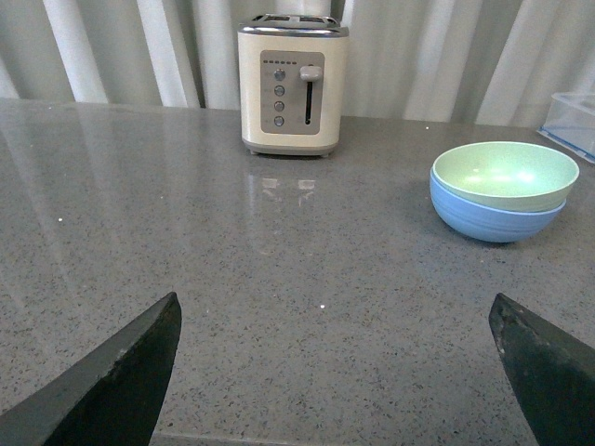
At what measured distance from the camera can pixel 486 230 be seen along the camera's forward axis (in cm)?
37.4

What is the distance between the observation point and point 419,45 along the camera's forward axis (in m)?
0.709

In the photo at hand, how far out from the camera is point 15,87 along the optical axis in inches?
31.01

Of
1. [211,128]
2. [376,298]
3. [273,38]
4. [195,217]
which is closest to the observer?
[376,298]

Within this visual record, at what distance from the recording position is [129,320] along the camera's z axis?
11.54 inches

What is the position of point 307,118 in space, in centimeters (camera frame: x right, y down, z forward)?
(1.5, -15.9, 53.5)

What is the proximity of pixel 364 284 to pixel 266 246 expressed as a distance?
4.29 inches

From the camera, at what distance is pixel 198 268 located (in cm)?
35.0

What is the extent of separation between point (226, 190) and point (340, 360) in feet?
0.937

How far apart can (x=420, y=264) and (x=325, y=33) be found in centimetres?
31.8

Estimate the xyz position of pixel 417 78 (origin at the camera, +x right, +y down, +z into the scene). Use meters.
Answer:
(0.241, -0.299, 0.736)

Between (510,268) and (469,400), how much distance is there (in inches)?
6.82

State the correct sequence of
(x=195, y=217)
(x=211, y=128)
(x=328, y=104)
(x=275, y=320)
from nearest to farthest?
1. (x=275, y=320)
2. (x=195, y=217)
3. (x=328, y=104)
4. (x=211, y=128)

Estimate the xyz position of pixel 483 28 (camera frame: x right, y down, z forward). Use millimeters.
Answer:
(356, -381, 699)

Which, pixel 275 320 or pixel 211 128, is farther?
pixel 211 128

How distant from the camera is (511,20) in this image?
68.3 centimetres

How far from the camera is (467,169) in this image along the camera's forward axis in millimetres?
456

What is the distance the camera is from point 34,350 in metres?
0.265

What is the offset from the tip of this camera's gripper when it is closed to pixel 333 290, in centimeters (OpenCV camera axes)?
(2.4, 3.4, 23.1)

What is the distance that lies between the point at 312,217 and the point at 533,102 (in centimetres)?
62.2

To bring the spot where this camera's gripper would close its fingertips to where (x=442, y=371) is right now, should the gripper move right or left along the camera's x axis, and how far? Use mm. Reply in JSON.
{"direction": "right", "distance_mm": 96}

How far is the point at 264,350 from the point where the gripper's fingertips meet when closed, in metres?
0.189

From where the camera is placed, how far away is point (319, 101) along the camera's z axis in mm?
521

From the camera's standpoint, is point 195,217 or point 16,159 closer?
point 195,217

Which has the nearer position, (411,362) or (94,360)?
(94,360)

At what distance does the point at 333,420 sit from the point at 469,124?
733 mm

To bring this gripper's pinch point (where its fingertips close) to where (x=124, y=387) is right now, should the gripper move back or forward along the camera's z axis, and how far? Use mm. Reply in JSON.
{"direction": "back", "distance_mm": 29}
